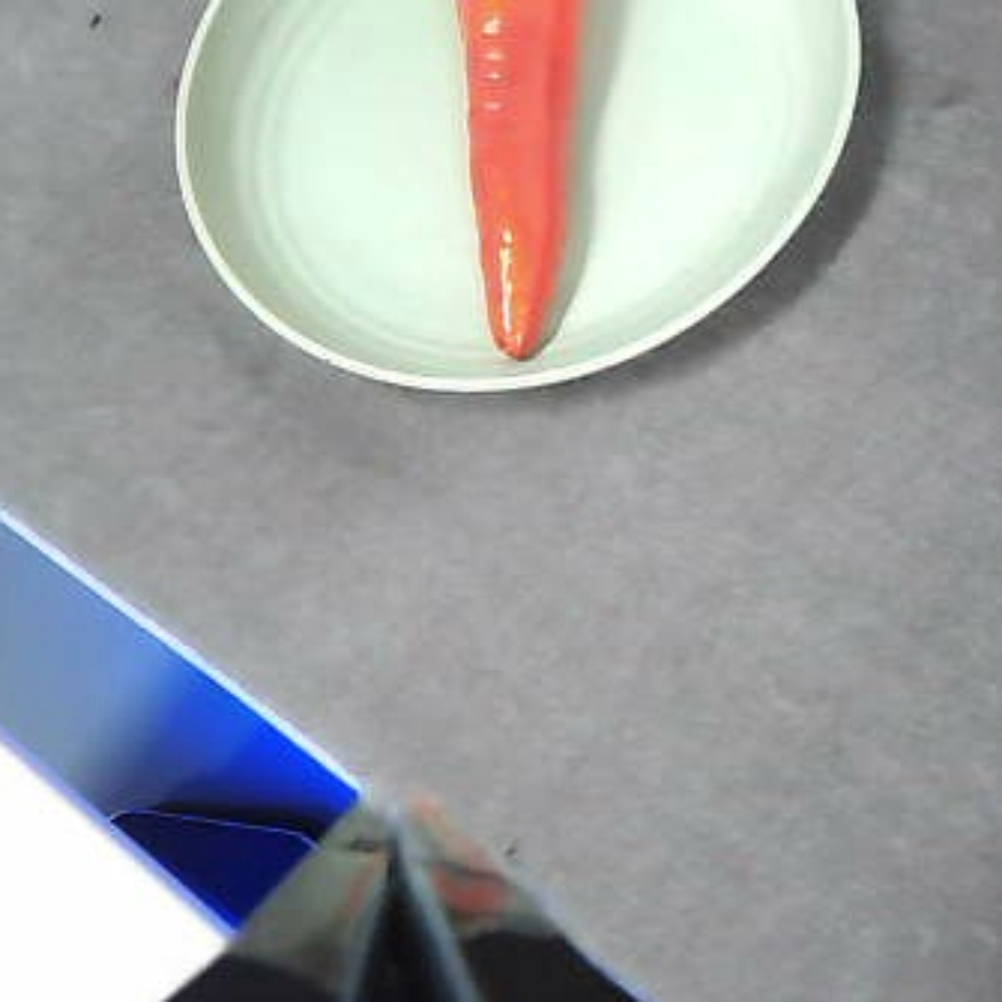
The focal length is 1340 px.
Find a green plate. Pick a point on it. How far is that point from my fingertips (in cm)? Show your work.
Where the fingertips would meet: pixel (396, 830), depth ≈ 13.4 cm
Green plate: pixel (737, 94), depth ≈ 39.8 cm
Ahead = object depth − fingertip depth = 39.8 − 13.4 = 26.4 cm
Right of the fingertips ≈ 10.0 cm
Down from the fingertips ≈ -16.6 cm
Straight-line distance = √(ahead² + right² + down²) = √(26.4² + 10.0² + (-16.6)²) = 32.7 cm
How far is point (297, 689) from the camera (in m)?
0.375
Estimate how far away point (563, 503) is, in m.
0.376
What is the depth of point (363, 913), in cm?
10.6
